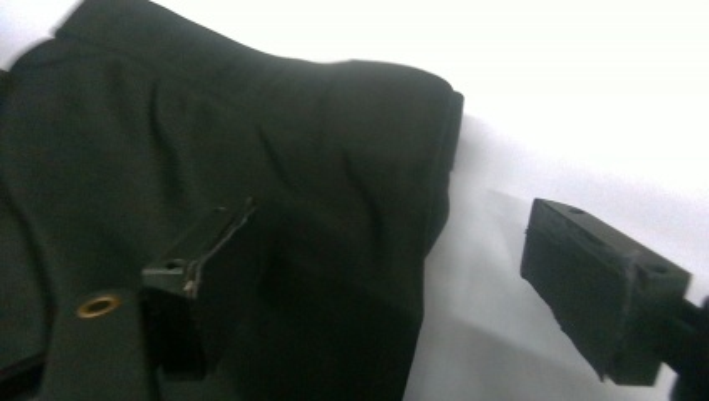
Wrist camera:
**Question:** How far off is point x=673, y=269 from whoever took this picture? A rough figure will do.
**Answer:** 61 millimeters

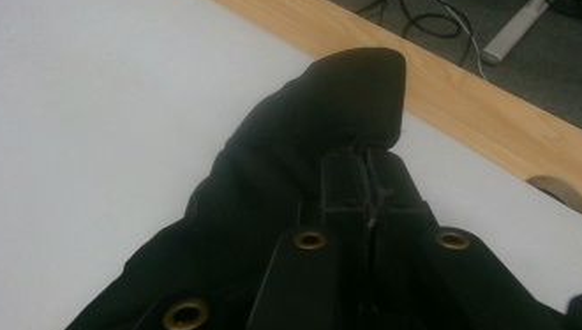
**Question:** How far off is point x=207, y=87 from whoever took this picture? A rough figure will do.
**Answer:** 286 millimeters

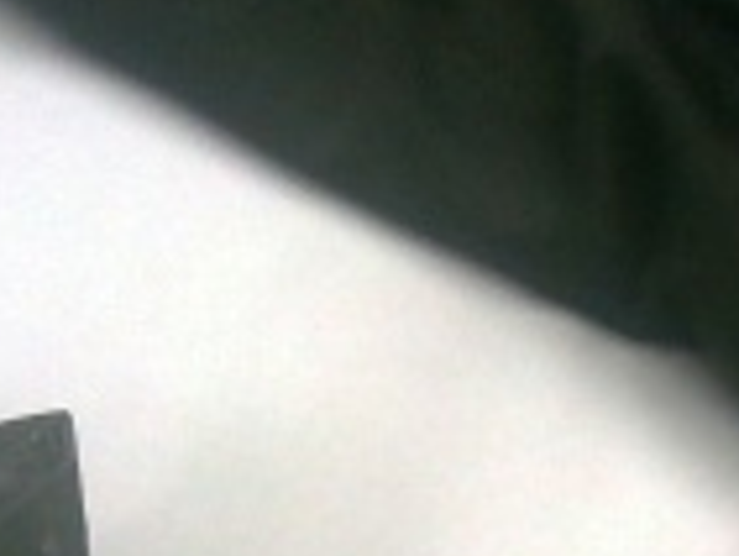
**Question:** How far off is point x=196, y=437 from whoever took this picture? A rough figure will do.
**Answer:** 188 millimeters

